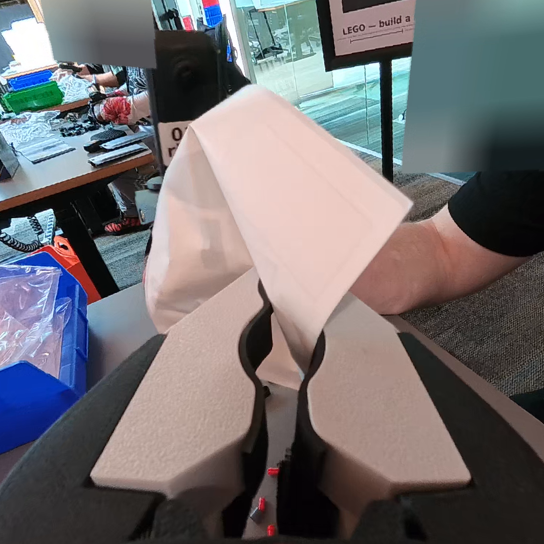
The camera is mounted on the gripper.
Q: Work out whether the surface at (280, 45) or the surface at (148, 490) is the more distant one.
A: The surface at (280, 45) is the more distant one.
Q: Determine the distance from the surface at (280, 45) to the surface at (148, 490). Give it in meters.
A: Close to 4.303 m.
Q: How far from the camera would you say the surface at (311, 422) is (meters)?
A: Maybe 0.071 m.
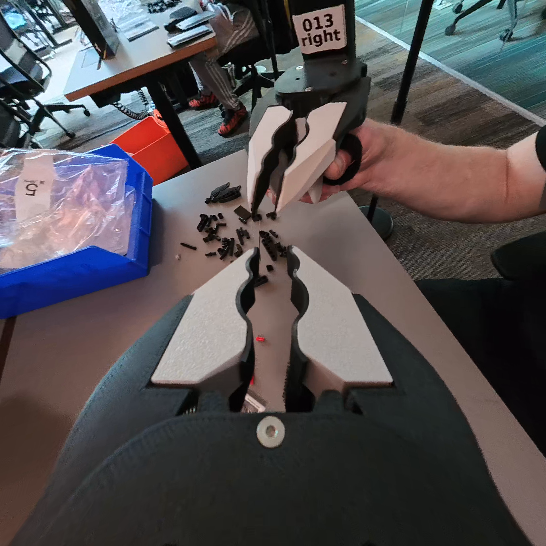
Q: Work out whether the surface at (143, 60) or the surface at (72, 382) is the more distant one.
A: The surface at (143, 60) is the more distant one.
Q: Determine the distance from the surface at (498, 243) to the surface at (8, 342). Give it in meters.
A: Close to 1.586 m.
Q: How far from the camera would you say the surface at (435, 23) is (meters)?
A: Maybe 1.973 m.
